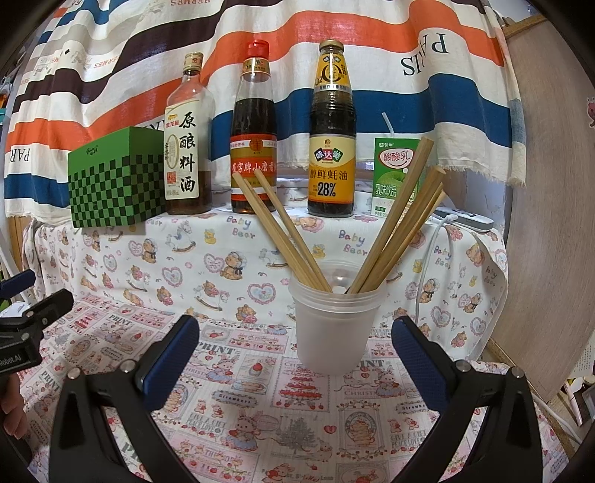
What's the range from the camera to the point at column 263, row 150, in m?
About 0.259 meters from the camera.
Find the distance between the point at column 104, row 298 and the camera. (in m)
0.306 meters.
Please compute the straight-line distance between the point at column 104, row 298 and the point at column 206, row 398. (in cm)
That's roughly 30.8 centimeters.
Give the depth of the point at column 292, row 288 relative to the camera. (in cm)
About 20.7 centimeters from the camera.
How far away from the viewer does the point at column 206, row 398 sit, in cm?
Close to 17.0 centimeters.
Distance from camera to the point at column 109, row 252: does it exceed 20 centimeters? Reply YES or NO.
YES
